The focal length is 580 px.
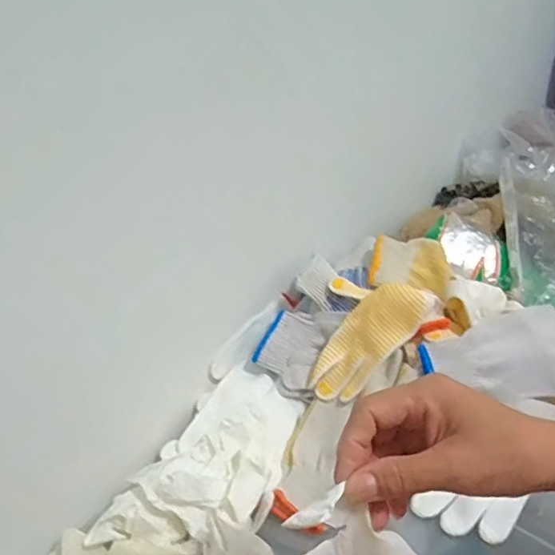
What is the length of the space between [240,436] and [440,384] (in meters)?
0.345

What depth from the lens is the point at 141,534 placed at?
1.851 ft

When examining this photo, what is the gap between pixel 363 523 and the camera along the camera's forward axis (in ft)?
1.000

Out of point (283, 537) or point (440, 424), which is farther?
point (283, 537)

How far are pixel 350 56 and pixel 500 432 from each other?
1.228m

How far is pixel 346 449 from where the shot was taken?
30.1cm

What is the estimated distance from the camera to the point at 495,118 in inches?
52.53

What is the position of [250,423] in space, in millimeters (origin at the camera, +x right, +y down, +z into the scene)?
(-27, 158, 621)

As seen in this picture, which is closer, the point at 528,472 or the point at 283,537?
the point at 528,472

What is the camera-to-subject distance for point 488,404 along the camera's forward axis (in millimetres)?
299

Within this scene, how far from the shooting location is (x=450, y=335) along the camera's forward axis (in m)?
0.601

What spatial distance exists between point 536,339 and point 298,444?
10.99 inches

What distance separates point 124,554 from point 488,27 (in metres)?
1.249

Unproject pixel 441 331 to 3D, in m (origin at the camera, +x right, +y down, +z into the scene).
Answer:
(0.177, 0.059, 0.602)

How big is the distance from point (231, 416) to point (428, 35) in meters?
1.070

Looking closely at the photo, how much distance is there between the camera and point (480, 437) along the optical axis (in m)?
0.289

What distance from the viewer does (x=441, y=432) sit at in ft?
0.970

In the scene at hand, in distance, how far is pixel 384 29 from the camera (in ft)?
4.426

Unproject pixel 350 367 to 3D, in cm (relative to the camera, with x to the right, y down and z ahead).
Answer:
(8.2, 10.1, 63.1)

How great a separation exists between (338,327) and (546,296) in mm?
282
